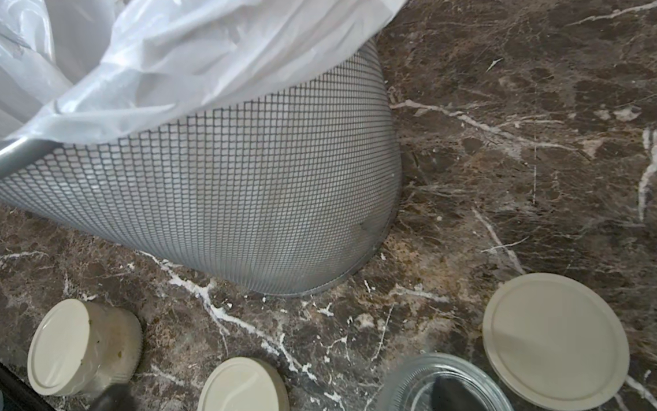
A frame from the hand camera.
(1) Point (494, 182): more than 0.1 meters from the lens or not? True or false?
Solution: True.
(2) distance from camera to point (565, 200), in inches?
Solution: 12.6 inches.
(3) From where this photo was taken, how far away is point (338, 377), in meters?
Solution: 0.326 meters.
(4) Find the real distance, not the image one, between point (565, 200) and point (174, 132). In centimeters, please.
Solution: 30.0 centimeters.
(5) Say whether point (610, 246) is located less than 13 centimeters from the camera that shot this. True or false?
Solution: False.
